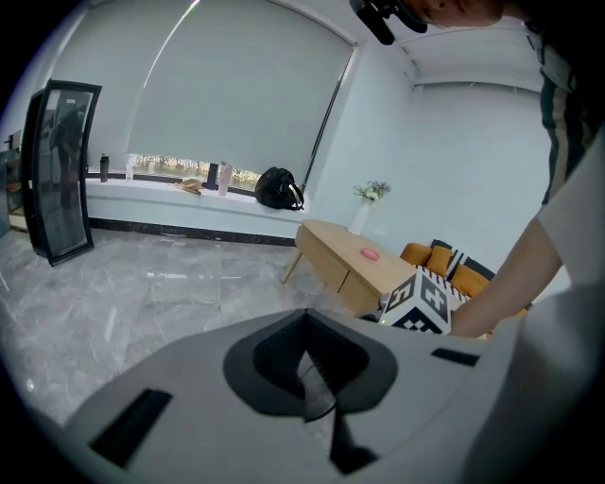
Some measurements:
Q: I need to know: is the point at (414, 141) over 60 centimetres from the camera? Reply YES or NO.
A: YES
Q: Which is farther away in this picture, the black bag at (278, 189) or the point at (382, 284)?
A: the black bag at (278, 189)
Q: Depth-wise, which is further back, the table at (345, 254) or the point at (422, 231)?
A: the point at (422, 231)
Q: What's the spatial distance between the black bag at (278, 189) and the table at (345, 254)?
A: approximately 79.6 centimetres
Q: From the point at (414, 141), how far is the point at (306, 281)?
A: approximately 206.0 centimetres
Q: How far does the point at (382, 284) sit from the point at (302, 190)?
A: approximately 132.2 centimetres
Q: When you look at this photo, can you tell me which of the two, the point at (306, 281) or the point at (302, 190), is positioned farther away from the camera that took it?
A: the point at (302, 190)
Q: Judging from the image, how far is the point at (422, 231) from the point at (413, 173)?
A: approximately 69.3 centimetres
